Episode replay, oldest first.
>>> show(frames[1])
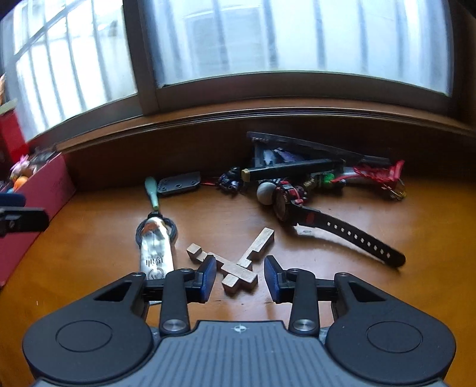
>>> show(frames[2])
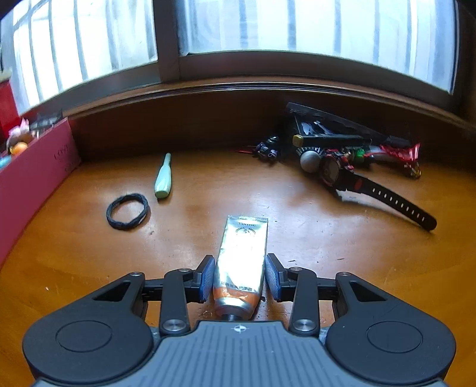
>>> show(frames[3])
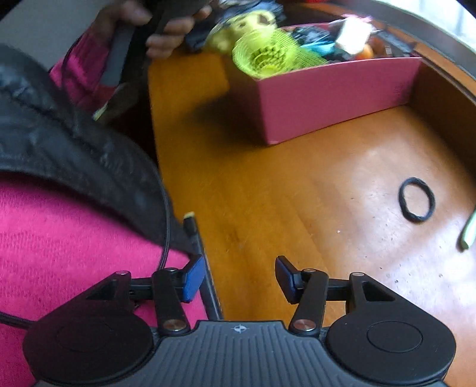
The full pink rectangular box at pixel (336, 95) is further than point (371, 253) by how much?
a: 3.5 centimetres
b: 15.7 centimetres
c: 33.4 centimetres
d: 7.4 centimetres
a: 3.5 centimetres

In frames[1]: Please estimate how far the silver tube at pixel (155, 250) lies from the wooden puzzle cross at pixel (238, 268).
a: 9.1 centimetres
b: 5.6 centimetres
a: 9.1 centimetres

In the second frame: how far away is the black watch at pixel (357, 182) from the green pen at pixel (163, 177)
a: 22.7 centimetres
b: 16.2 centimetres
a: 22.7 centimetres

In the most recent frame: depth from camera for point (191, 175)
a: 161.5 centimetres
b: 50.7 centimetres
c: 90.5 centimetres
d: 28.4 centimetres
d: 28.4 centimetres

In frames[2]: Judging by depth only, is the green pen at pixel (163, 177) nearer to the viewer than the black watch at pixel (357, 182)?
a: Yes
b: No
b: No

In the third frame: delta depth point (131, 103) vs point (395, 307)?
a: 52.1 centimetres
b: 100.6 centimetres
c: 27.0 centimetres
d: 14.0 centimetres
b: 100.6 centimetres

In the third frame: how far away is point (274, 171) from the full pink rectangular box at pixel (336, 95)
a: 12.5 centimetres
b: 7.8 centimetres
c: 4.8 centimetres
a: 12.5 centimetres

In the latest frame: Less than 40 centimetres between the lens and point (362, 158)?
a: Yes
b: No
a: Yes

